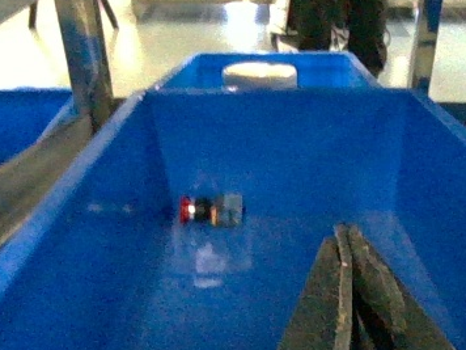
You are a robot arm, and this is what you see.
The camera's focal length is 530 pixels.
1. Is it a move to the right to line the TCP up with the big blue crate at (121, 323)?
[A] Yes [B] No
B
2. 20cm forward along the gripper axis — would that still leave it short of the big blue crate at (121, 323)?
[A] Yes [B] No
A
